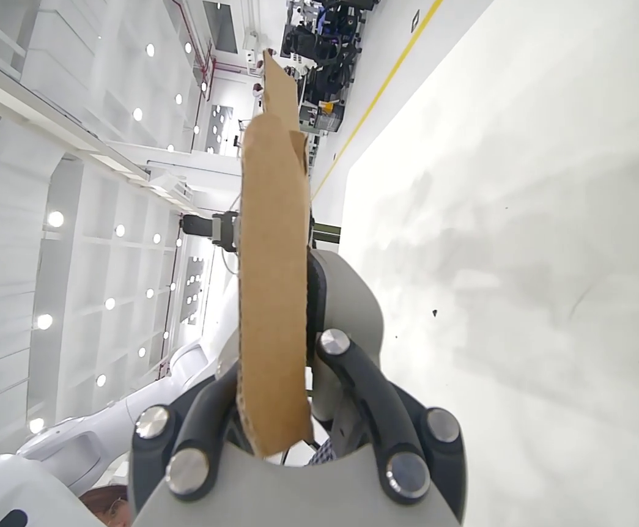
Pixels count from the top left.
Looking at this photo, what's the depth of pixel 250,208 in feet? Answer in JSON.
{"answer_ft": 0.3}
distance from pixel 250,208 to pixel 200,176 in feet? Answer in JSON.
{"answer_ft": 16.9}
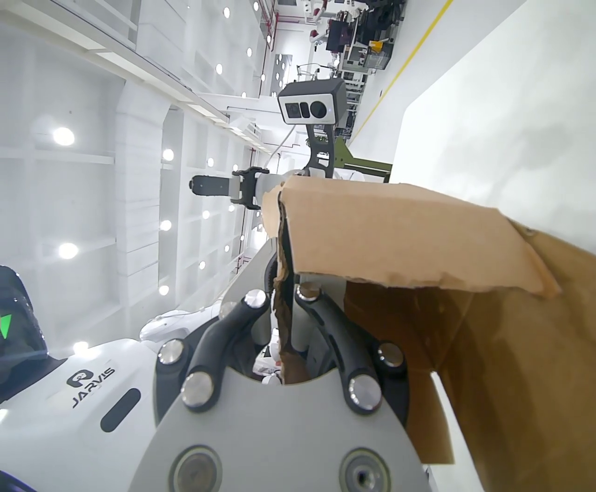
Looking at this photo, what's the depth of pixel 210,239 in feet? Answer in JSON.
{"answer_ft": 18.9}
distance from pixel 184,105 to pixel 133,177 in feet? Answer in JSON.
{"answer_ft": 5.4}
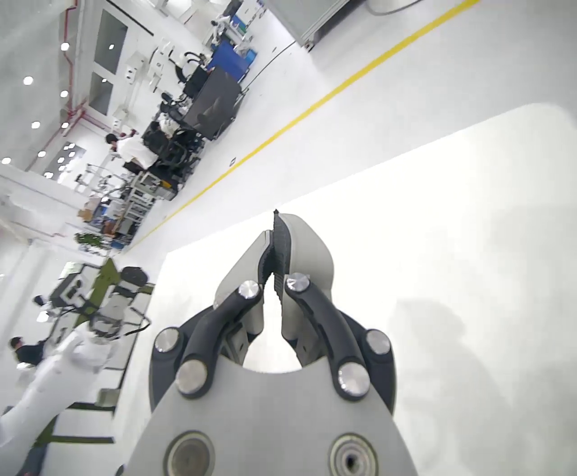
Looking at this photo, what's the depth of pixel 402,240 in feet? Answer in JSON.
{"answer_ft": 0.7}
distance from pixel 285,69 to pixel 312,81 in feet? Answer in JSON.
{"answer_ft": 2.7}
